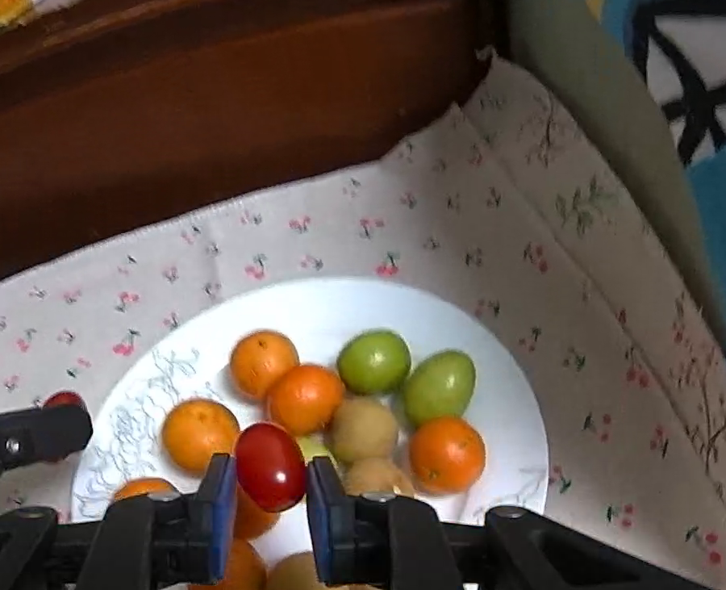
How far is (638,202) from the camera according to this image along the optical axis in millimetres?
229

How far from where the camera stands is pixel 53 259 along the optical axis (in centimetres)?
43.9

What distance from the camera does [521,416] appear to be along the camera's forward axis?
0.241 metres

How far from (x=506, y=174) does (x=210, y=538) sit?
10.33 inches

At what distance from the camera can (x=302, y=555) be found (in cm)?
19.7

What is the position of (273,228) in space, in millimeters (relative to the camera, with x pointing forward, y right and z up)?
(368, -55, 41)

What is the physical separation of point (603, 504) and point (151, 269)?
0.944 ft

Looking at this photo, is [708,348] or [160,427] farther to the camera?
[160,427]

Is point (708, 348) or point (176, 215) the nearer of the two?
point (708, 348)

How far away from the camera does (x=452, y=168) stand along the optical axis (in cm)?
35.6

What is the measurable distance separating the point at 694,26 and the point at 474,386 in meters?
0.162

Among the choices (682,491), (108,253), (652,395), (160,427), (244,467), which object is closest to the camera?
(244,467)

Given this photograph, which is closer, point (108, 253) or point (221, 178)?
point (108, 253)

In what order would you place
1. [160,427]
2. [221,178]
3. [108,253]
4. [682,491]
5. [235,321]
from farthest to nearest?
[221,178] > [108,253] > [235,321] > [160,427] > [682,491]

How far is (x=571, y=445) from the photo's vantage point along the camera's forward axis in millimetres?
240

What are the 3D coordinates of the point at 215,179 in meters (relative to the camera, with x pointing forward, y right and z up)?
(0.408, -0.102, 0.082)

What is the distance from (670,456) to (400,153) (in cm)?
24.7

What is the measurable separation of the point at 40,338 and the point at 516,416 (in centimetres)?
27.7

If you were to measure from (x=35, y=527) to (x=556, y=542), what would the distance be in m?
0.079

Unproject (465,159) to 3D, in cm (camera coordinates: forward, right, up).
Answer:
(34.7, 6.1, 8.0)

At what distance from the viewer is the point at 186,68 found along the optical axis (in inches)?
13.66

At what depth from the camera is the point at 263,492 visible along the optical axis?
0.444 ft

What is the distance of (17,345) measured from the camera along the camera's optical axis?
0.331 meters
